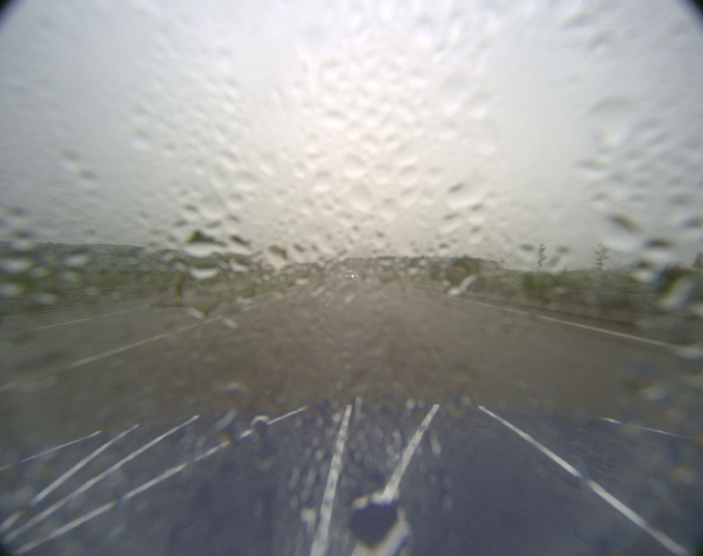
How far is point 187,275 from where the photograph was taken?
4028 cm

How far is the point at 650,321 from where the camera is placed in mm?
6258

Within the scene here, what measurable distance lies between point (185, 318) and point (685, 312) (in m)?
15.3

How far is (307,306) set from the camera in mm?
13626

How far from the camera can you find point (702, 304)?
5.64 m

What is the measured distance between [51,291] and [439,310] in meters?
26.3

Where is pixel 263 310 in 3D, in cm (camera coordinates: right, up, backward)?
(-427, -159, -1237)

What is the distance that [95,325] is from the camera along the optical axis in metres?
9.65

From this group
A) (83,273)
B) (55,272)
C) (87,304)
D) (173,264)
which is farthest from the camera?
(173,264)

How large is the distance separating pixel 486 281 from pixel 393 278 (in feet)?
93.4

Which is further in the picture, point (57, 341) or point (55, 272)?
point (55, 272)

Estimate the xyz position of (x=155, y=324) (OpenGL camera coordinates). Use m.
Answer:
(-7.23, -1.73, -9.41)

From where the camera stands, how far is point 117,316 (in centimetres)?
1194

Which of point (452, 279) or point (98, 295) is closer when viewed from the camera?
point (452, 279)

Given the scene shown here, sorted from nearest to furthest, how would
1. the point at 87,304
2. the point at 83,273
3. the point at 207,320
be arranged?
the point at 207,320, the point at 87,304, the point at 83,273

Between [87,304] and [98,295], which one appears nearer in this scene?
[87,304]

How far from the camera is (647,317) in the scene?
20.7 ft

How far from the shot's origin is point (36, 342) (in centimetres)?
726

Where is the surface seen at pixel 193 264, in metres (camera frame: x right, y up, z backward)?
(-26.95, 2.38, -43.57)

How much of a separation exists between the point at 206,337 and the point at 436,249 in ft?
22.6

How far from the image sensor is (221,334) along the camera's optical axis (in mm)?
7637

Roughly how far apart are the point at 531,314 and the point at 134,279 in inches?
1403

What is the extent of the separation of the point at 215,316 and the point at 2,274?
18.9 m
